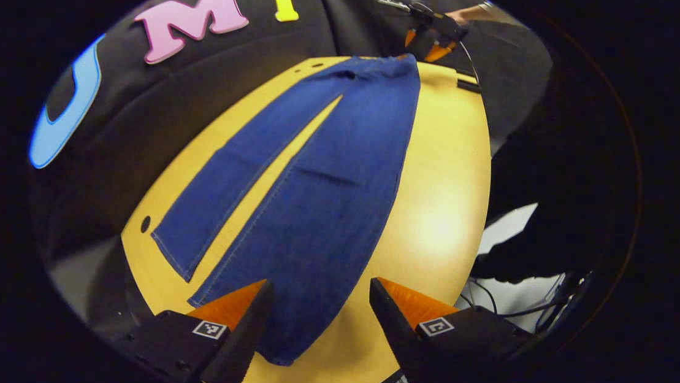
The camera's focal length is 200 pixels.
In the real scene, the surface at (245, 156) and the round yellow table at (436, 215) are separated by 0.338 m, point to point.
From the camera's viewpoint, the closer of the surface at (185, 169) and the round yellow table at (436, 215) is the round yellow table at (436, 215).
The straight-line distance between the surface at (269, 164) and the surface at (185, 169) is 0.262 m.
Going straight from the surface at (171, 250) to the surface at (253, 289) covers 0.261 m.
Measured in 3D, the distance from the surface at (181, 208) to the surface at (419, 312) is 0.407 m.
